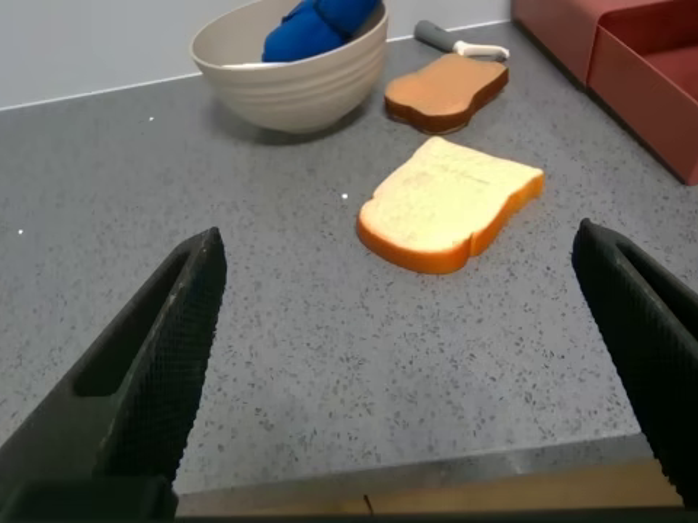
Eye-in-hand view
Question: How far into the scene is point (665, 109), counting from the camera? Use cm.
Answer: Approx. 36.0 cm.

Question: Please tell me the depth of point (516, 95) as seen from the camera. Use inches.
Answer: Approx. 19.2 in.

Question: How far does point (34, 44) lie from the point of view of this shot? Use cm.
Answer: Approx. 61.7 cm.

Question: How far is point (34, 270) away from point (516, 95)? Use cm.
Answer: Approx. 49.2 cm.

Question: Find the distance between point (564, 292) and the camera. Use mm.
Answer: Approx. 309 mm.

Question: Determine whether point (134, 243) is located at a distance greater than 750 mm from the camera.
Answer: No.

